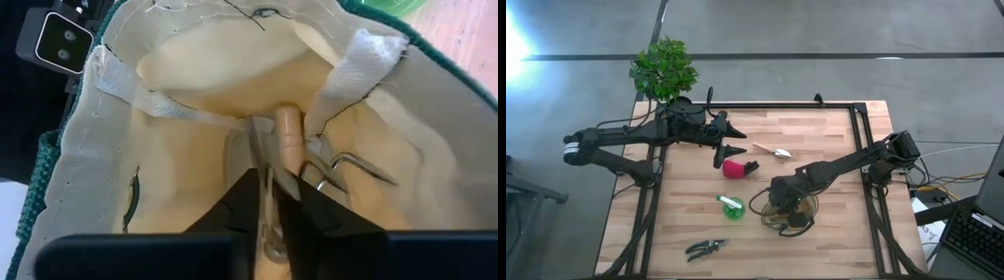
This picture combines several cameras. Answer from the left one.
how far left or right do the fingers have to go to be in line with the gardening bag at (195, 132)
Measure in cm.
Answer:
My estimate is 3.5 centimeters to the left.
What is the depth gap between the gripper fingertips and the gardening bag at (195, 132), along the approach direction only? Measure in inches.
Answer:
Roughly 0.6 inches ahead of the tips.
